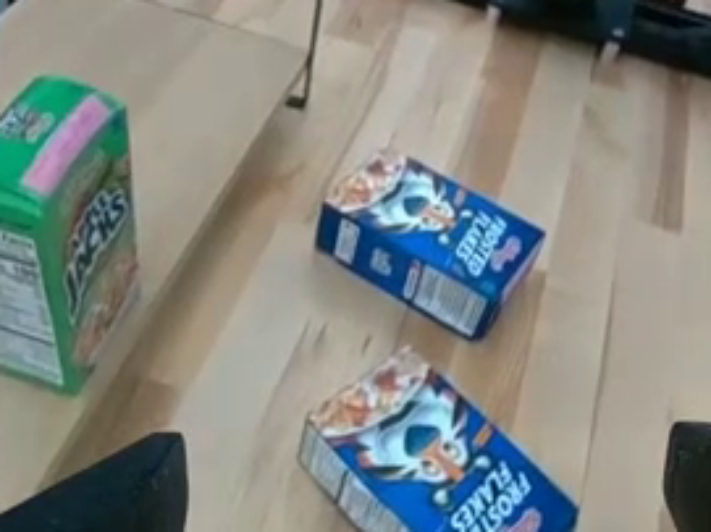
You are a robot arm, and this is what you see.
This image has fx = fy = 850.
1. I want to know how far the surface at (229, 103) is from the camera.
about 56.5 cm
2. I want to know how far the surface at (444, 187) is from the camera.
about 53.8 cm
3. I want to know how far the surface at (300, 459) is from the camera.
about 43.6 cm
4. I want to know how far the surface at (163, 32) is from the camera.
about 60.6 cm
5. I want to know how far the surface at (531, 79) is from the camera.
about 71.5 cm
6. I want to know how far the surface at (287, 155) is from the camera.
about 60.2 cm
7. Range to the surface at (478, 11)?
about 77.3 cm
